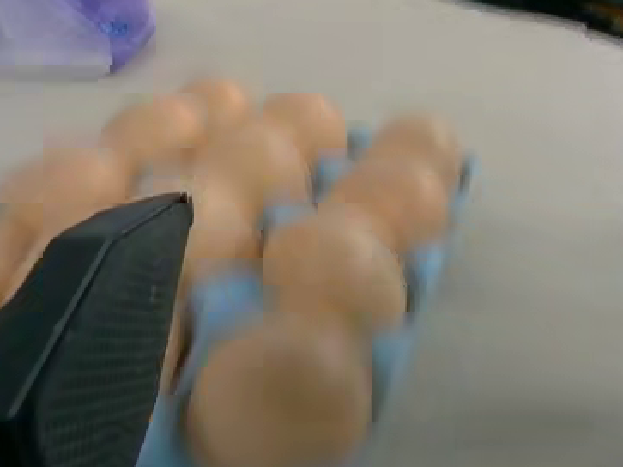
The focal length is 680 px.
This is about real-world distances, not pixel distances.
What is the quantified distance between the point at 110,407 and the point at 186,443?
81mm

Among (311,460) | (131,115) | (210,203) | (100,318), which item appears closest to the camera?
(100,318)

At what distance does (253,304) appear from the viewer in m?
0.19

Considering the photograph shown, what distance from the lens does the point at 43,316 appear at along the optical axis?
0.07 metres

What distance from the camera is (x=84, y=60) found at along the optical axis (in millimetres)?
442

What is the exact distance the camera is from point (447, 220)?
0.819 ft

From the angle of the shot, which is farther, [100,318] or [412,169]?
[412,169]

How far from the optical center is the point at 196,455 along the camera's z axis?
0.492 ft

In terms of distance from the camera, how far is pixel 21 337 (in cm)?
6.6

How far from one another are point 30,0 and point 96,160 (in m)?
0.25

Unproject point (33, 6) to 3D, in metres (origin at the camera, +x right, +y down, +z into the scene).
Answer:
(-0.172, -0.142, 0.424)

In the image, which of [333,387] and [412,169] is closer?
[333,387]

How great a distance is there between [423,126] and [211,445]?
0.18 metres

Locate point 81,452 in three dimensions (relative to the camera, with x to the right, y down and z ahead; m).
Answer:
(-0.022, 0.021, 0.069)

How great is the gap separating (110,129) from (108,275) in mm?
205

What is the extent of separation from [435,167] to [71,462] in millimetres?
216

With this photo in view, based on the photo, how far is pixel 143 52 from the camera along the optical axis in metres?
0.48

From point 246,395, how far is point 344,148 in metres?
0.16

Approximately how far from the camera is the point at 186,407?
0.16 meters

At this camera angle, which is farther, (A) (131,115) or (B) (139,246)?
(A) (131,115)

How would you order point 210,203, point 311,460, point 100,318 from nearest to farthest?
1. point 100,318
2. point 311,460
3. point 210,203

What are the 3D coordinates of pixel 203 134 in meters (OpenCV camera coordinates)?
(-0.043, -0.040, 0.272)

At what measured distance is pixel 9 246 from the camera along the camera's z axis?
0.20 m
